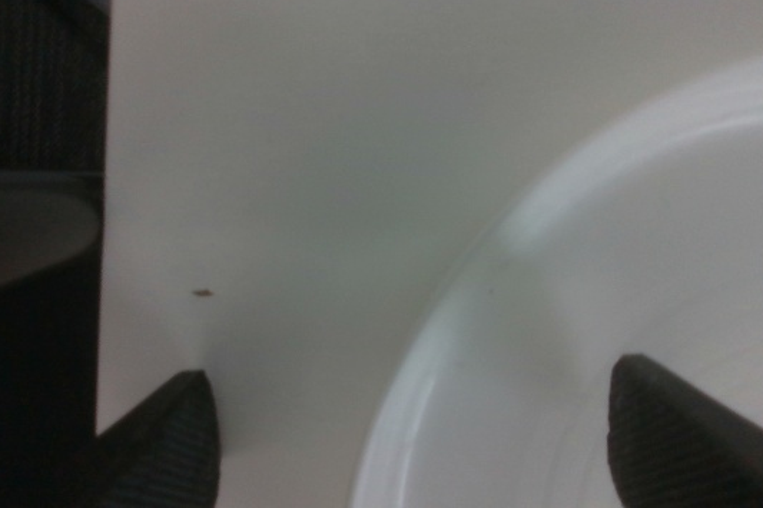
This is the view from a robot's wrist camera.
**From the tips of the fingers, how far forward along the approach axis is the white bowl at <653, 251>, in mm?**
around 26 mm

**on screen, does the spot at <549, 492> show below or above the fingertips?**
below

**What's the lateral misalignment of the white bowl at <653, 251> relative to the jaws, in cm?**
right 4.9 cm

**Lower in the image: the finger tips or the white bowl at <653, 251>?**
the finger tips

